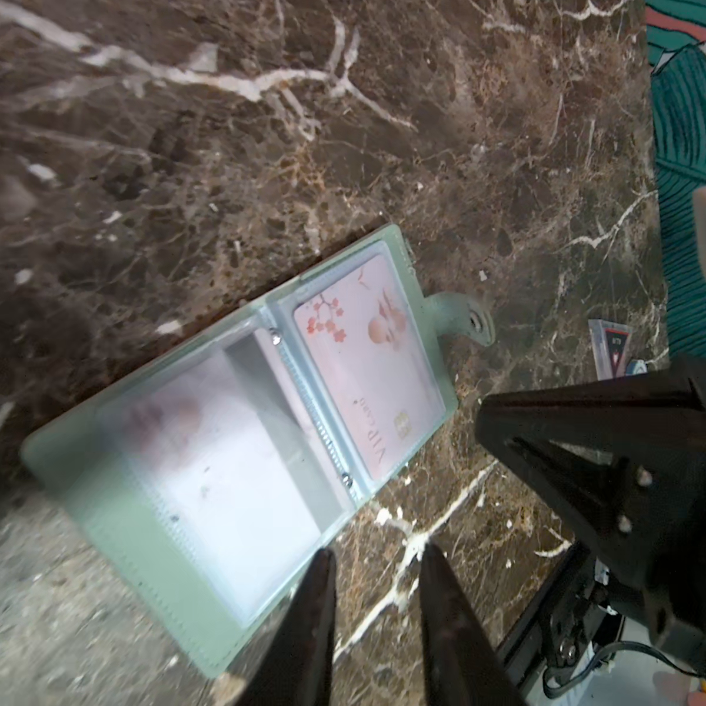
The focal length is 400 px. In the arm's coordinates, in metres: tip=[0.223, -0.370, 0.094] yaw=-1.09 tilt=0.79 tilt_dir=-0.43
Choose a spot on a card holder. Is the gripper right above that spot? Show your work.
Card holder: pixel (215, 466)
Going straight down, the gripper lands at: (252, 485)
Gap right in the picture ~ -0.014 m
Gap up in the picture ~ 0.008 m
Picture right, in the arm's axes = (cos(yaw), sin(yaw)) = (cos(-1.09), sin(-1.09)) = (0.462, -0.887)
Picture up, in the arm's axes = (-sin(yaw), cos(yaw)) = (0.887, 0.462)
Move = gap right * picture right + gap up * picture up = -0.014 * (0.462, -0.887) + 0.008 * (0.887, 0.462) = (0.001, 0.016) m
New position = tip + move = (0.223, -0.370) + (0.001, 0.016) = (0.224, -0.354) m
Length of the move = sqrt(0.001**2 + 0.016**2) = 0.016 m
Lined up (within 0.02 m)? 0.016 < 0.02, so yes
